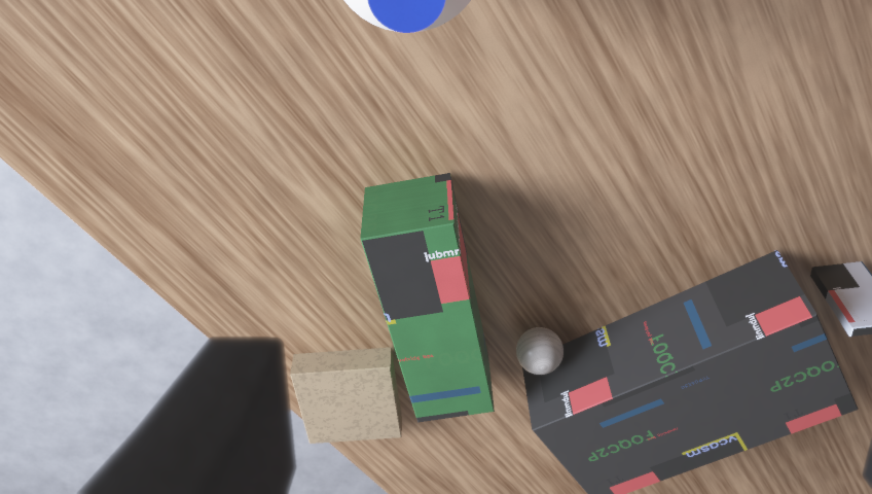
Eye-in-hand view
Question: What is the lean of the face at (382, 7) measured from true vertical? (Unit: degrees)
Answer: ~90°.

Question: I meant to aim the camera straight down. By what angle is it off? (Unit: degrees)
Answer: ~38°.

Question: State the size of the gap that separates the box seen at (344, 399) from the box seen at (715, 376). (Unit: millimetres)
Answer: ~106 mm.

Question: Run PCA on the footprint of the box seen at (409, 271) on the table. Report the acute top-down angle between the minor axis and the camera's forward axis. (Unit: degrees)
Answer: ~79°.

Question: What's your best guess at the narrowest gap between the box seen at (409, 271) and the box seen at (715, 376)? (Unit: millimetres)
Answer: ~29 mm.

